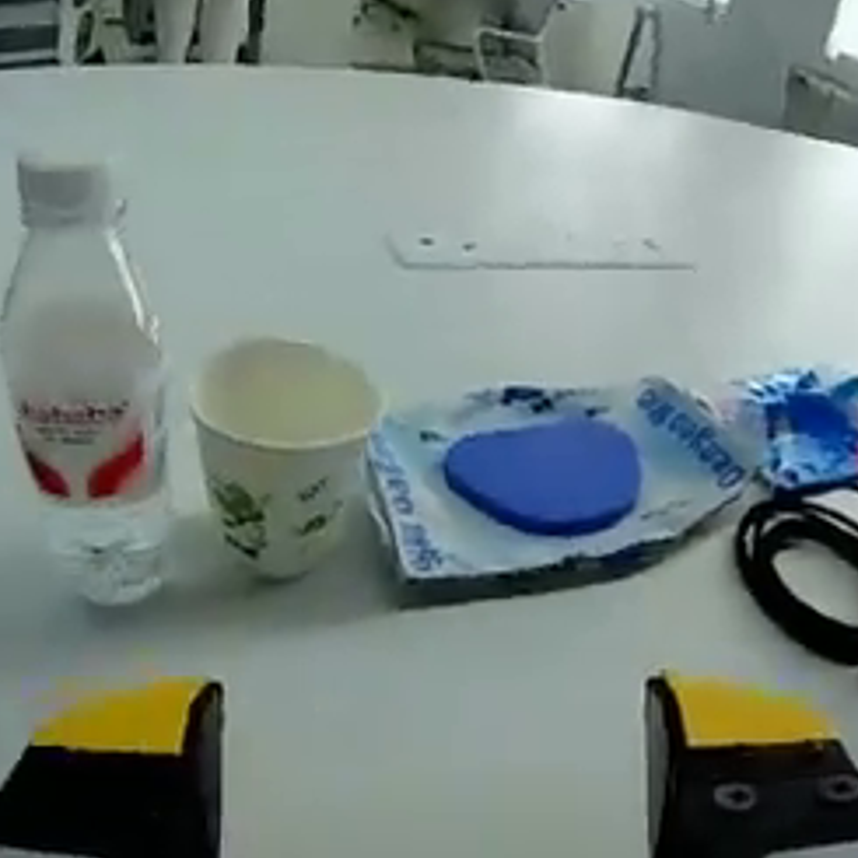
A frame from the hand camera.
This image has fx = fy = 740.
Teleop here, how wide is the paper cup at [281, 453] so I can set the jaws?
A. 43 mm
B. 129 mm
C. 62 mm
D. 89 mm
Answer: C
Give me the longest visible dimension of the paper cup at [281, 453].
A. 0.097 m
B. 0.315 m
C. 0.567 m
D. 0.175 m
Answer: A
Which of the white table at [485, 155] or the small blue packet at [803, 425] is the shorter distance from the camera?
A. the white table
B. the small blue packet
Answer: B
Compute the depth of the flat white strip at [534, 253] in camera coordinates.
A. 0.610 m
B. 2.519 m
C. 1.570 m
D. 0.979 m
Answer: A
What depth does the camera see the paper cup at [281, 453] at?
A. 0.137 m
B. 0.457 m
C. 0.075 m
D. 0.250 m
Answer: D
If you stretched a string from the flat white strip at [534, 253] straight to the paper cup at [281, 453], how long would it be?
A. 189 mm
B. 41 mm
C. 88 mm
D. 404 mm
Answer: D
